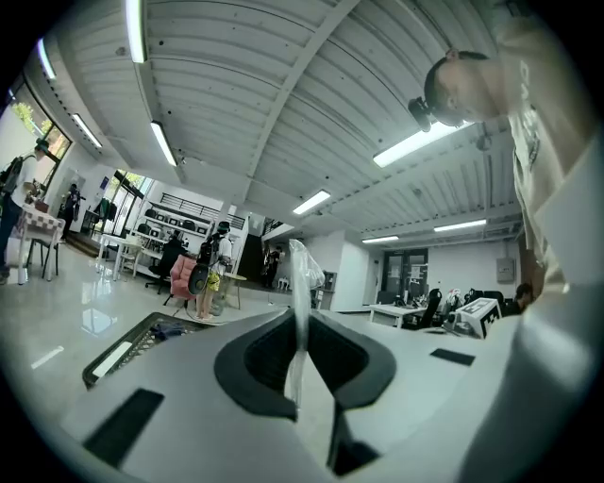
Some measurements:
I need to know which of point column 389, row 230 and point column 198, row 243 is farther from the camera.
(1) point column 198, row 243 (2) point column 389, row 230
(2)
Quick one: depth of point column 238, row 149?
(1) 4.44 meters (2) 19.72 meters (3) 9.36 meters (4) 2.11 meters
(4)
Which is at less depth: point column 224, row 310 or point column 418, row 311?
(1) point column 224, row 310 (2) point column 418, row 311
(2)
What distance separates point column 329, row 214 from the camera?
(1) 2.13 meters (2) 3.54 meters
(2)
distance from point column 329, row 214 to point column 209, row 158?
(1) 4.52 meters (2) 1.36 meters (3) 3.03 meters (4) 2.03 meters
(3)
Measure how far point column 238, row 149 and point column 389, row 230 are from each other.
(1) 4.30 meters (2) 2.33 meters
(1)
